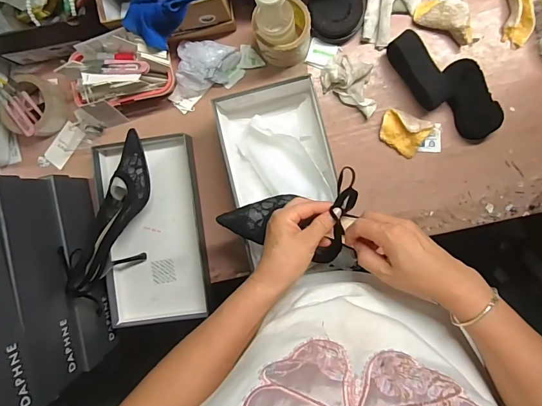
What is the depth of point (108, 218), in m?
0.539
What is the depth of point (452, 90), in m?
0.553
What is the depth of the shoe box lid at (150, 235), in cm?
61.5
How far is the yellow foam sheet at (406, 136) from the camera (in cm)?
60.0
